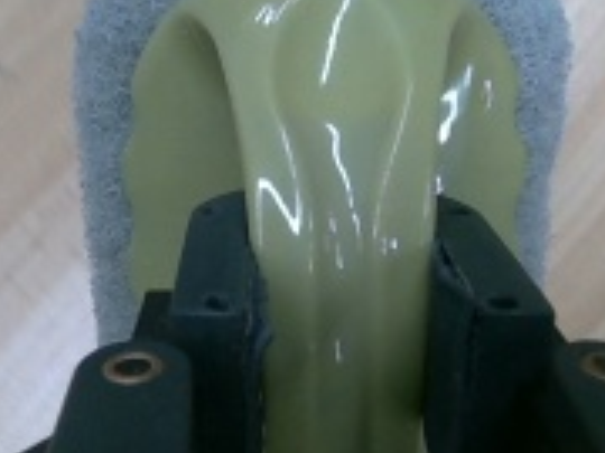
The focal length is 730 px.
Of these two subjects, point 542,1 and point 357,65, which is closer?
point 357,65

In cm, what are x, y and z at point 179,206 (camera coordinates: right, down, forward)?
(-2.0, -0.3, 11.4)

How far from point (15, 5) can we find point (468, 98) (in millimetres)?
172

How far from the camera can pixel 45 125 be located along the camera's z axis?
0.708 ft

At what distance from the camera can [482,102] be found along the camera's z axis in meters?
0.104

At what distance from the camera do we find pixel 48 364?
206 millimetres

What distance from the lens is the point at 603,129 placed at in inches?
8.35

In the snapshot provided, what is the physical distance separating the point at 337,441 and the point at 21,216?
6.03 inches

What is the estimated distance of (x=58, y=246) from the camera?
0.211 m

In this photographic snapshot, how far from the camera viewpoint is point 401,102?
0.089 metres

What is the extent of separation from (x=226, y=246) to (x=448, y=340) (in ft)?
0.092

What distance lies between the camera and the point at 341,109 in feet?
0.290

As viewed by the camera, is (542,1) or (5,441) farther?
(5,441)

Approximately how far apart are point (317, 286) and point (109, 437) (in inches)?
1.29

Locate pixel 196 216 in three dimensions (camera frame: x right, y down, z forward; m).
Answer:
(-0.014, -0.001, 0.096)

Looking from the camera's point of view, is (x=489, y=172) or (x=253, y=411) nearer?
(x=253, y=411)

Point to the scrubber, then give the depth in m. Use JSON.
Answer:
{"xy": [324, 28], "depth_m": 0.089}

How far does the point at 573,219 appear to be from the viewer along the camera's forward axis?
20.9cm
